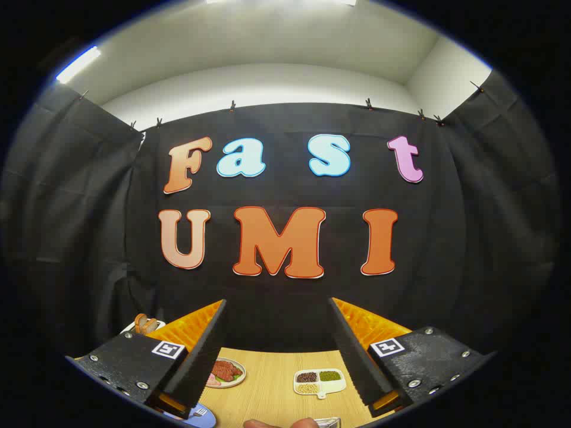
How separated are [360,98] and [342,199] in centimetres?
80.6

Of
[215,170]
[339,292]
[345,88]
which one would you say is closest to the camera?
[339,292]

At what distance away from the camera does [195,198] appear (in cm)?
82.7

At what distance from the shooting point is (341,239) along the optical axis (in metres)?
0.73

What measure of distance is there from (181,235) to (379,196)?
2.952ft

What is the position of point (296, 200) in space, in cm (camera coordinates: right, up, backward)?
(4.4, 6.4, -77.8)

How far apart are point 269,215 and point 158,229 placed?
58.2 cm

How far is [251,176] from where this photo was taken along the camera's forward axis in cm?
81.8

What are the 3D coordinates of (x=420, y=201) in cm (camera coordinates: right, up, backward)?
(62.2, 7.1, -73.9)

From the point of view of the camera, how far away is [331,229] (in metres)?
0.74

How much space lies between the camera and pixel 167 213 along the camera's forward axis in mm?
836

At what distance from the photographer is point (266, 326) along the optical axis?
0.67m

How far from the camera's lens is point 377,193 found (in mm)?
760

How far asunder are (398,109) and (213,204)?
128.0cm

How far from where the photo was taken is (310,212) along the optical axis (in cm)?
75.2

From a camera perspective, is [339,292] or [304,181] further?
[304,181]

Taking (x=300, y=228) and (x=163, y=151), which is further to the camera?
(x=163, y=151)

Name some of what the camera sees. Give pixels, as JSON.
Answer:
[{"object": "small pale utensil", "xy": [200, 412]}, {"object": "wooden table", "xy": [275, 372]}]
